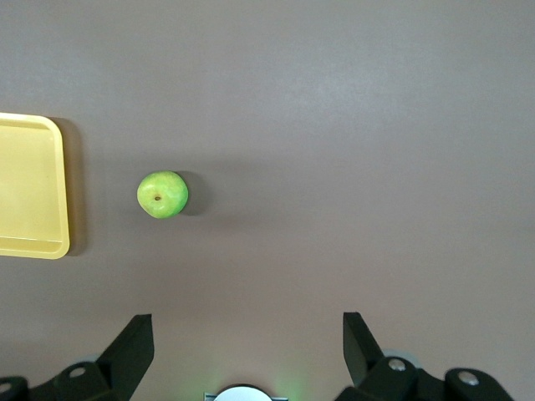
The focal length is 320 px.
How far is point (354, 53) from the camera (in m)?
0.53
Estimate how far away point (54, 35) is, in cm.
53.7
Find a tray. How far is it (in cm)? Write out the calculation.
Position in the image: (29, 188)
Edge pixels: (35, 115), (35, 257)
Apparent size = 257 − 115 = 142 px
True size ≈ 26.2 cm
Distance = focal length × true size ÷ apparent size = 320 × 26.2 ÷ 142 = 59.0 cm
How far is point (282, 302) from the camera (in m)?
0.65
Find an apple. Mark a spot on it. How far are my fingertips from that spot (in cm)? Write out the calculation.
Where the fingertips would meet: at (248, 319), depth ≈ 16.4 cm
Apple: at (162, 195), depth ≈ 52.8 cm
Forward = object depth − fingertip depth = 52.8 − 16.4 = 36.4 cm
Right of the fingertips ≈ -16.4 cm
Down from the fingertips ≈ -7.1 cm
Straight-line distance = √(forward² + right² + down²) = √(36.4² + (-16.4)² + (-7.1)²) = 40.6 cm
